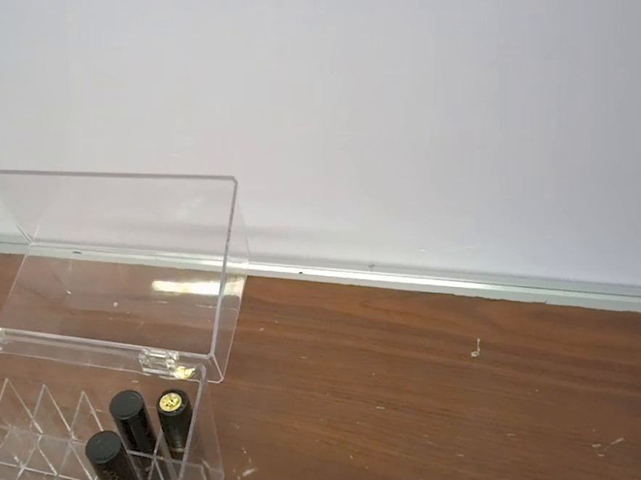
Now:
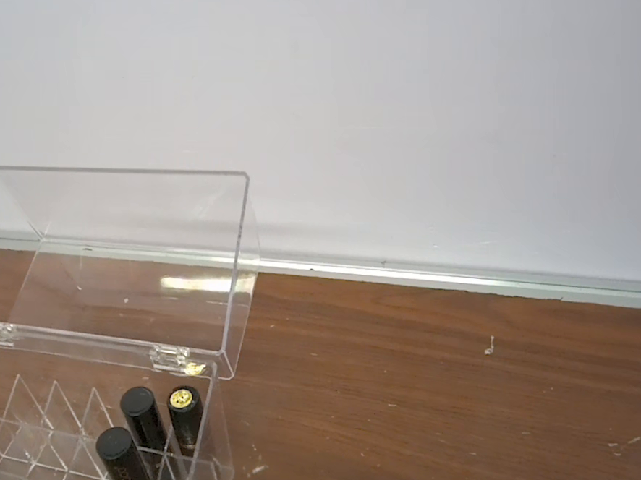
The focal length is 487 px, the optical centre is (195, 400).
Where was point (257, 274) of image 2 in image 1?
[246, 277]
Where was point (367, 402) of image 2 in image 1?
[356, 404]
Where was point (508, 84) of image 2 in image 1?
[491, 90]
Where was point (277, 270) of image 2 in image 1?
[266, 273]
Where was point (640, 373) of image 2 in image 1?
[622, 375]
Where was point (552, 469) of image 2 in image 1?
[537, 470]
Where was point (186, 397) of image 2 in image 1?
[175, 401]
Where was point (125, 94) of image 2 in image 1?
[114, 98]
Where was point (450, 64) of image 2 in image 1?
[435, 71]
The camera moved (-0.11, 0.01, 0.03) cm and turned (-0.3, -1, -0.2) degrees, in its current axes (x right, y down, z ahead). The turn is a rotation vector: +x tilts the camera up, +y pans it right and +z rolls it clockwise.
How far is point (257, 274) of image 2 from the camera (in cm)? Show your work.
Same point in image 1: (246, 277)
Lens distortion: small, but non-square pixels can throw off triangulation
Depth: about 46.8 cm
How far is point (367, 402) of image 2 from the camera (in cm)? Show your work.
Same point in image 1: (356, 404)
Lens distortion: small
Corrected for the turn = (356, 404) rotated by (0.3, 1, 0.2) degrees = (365, 402)
Disparity in x = 365 - 367 = -2 px, too small to triangulate
Depth: about 36.6 cm
